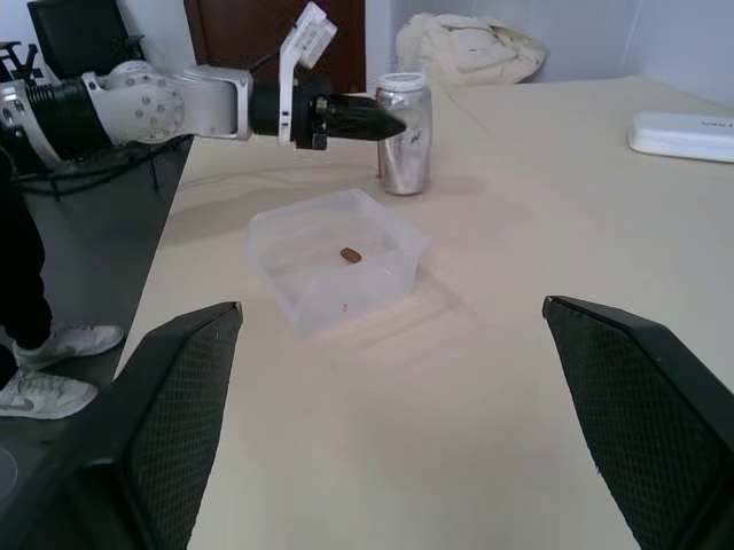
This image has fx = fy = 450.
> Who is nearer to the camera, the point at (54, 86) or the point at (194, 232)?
The point at (54, 86)
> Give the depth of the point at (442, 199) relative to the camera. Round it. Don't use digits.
Seventeen inches
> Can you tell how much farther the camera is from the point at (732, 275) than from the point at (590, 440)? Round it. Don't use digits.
Ten inches
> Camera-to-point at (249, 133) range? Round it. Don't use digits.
Sixteen inches
